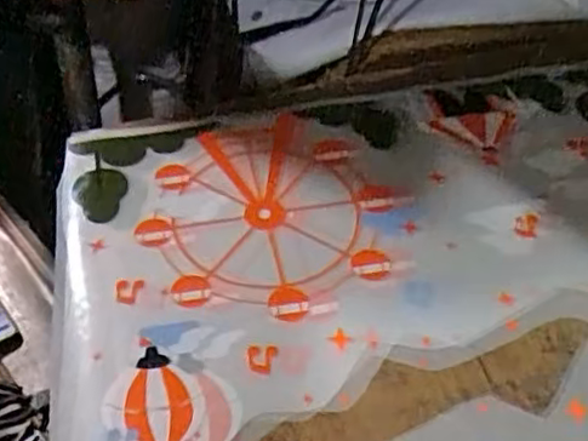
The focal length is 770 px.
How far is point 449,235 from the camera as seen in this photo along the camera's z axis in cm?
68.2

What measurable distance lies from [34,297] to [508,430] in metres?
0.55

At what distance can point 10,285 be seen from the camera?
2.893ft

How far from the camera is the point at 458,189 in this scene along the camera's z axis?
0.71m

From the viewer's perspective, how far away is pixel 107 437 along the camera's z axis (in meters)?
0.53

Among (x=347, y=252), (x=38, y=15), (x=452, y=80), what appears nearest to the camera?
(x=347, y=252)

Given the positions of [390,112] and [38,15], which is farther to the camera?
[38,15]

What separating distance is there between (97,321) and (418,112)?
38.3 centimetres

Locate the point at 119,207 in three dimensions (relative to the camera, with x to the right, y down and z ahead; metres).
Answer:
(-0.160, -0.011, 0.694)

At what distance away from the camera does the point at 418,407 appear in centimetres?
57.0

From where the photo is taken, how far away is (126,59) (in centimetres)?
157.3

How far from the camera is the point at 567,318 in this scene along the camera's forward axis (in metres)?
0.63

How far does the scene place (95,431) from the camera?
54.0cm

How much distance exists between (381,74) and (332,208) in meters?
0.20

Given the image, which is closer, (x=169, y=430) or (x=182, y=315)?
(x=169, y=430)

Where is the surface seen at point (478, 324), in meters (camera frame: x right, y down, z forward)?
(0.146, 0.083, 0.623)

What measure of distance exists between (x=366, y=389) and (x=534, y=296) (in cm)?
16.9

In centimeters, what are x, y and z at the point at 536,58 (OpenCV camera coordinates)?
(25.1, -16.7, 84.6)

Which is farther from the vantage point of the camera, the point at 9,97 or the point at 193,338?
the point at 9,97

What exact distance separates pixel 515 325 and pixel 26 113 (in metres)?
0.99

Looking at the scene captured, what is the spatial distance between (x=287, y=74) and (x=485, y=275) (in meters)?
0.40

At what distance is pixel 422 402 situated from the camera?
1.883 ft

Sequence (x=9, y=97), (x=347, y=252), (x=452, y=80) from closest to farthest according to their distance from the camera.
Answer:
(x=347, y=252), (x=452, y=80), (x=9, y=97)
